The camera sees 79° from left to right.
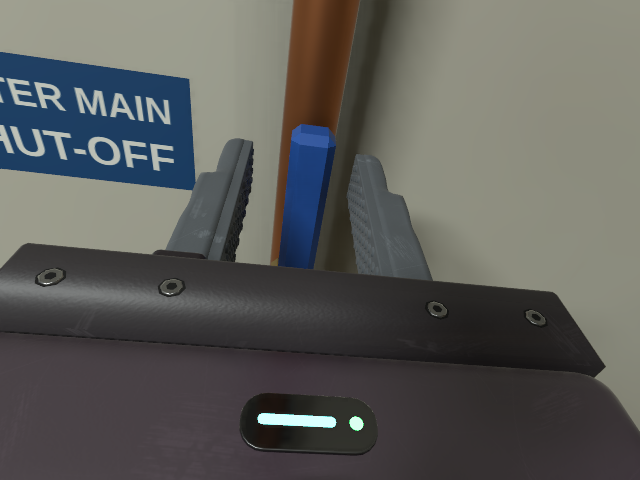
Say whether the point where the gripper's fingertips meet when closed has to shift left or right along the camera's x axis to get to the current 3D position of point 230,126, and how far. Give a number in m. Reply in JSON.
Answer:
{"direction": "left", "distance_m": 0.044}

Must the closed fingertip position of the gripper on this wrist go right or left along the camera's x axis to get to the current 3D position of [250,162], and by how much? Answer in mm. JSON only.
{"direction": "left", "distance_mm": 18}

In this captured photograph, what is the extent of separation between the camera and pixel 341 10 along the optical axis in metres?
0.142

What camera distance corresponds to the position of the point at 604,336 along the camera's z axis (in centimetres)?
35.1

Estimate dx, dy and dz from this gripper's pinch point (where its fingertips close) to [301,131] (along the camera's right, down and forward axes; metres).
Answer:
(0.001, -0.008, -0.026)

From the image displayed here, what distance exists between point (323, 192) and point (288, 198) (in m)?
0.014

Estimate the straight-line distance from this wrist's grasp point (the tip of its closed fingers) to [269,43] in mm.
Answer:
80

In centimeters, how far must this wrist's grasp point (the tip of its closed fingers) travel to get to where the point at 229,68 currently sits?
8.4

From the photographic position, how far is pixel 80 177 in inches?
9.48

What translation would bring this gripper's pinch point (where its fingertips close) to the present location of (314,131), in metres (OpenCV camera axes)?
(0.005, -0.009, -0.024)

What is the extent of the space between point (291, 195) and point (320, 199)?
1.1 cm

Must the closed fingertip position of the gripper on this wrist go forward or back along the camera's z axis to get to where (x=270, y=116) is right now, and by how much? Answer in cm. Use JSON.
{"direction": "forward", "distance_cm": 5.8}

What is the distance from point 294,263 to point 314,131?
0.059 meters

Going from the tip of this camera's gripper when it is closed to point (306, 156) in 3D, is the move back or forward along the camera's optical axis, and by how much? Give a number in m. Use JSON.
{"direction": "back", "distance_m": 0.024}

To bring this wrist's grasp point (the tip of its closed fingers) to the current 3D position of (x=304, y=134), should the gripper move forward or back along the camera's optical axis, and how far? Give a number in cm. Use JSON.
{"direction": "back", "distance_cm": 2.6}

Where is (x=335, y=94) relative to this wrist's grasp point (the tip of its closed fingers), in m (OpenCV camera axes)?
(0.014, -0.032, 0.002)

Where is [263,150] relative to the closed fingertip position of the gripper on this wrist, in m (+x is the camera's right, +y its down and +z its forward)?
(-0.027, -0.024, 0.071)

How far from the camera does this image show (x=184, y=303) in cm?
6.8

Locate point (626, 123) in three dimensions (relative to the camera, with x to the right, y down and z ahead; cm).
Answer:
(17.9, -6.8, 22.5)

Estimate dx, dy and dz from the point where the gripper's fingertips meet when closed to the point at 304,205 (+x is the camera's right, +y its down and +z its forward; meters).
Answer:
(0.001, 0.016, -0.011)
